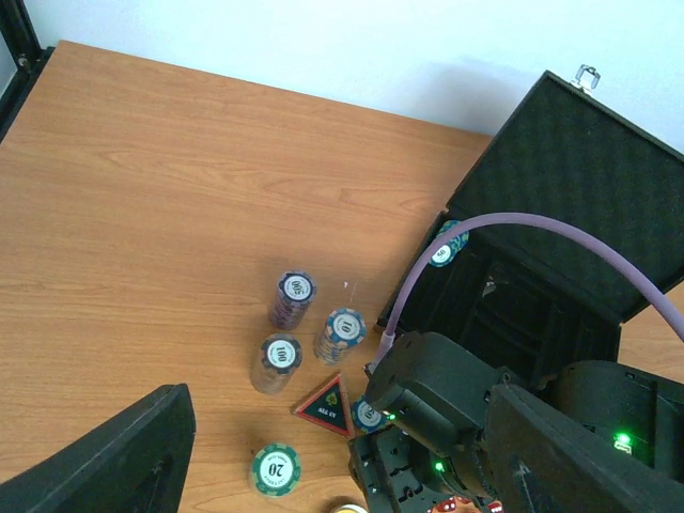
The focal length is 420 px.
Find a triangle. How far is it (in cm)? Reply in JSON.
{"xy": [324, 408], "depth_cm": 43.5}
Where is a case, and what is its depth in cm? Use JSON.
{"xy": [530, 301], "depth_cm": 57.9}
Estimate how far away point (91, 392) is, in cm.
38.6
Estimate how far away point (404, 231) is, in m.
0.59
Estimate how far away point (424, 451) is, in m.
0.32
